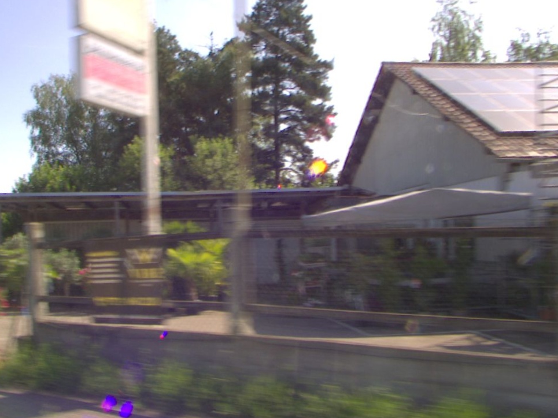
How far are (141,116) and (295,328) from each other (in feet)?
20.9

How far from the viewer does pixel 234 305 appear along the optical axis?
5.94m

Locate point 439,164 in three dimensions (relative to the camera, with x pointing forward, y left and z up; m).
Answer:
(19.31, -5.15, 1.35)

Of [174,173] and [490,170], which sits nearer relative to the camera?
[490,170]

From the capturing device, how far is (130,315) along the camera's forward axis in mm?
6571

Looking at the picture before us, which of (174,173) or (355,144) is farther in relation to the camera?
(174,173)

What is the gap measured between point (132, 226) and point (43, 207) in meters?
3.37

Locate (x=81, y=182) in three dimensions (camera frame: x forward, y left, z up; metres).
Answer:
(28.17, 10.08, 1.33)

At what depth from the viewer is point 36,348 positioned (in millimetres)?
7133

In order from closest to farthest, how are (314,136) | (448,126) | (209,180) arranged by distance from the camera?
(448,126)
(209,180)
(314,136)

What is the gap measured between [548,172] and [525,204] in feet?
2.52

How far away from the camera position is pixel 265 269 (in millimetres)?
22526

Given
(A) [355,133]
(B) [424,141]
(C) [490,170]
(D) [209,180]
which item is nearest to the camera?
(C) [490,170]

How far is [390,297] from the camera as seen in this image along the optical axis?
11703mm

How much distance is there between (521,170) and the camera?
15.1 meters

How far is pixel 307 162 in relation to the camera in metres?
36.3

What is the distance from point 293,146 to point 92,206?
15.9m

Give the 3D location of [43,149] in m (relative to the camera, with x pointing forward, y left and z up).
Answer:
(45.99, 19.68, 4.84)

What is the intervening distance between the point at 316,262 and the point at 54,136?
41719 millimetres

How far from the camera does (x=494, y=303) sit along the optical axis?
50.2 ft

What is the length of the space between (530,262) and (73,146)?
1659 inches

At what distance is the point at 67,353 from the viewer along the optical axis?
6852mm

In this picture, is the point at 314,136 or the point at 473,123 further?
the point at 314,136
